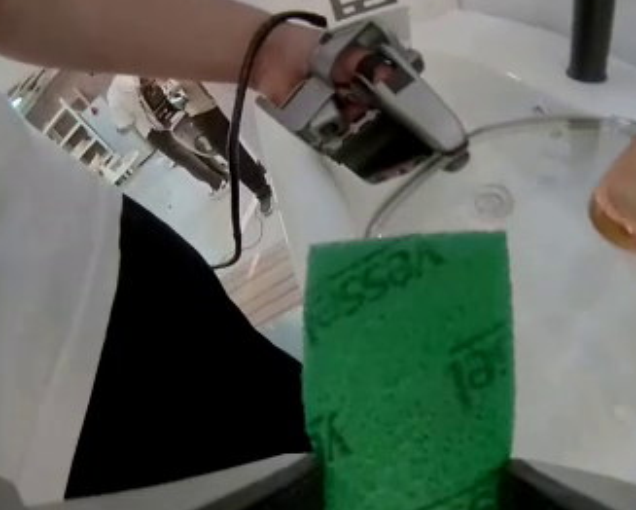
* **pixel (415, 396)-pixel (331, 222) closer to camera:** Pixel (415, 396).
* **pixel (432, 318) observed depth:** 3.6 in.
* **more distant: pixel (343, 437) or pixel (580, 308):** Pixel (580, 308).
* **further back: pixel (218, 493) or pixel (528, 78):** Pixel (528, 78).
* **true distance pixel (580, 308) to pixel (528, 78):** 10.3 in.
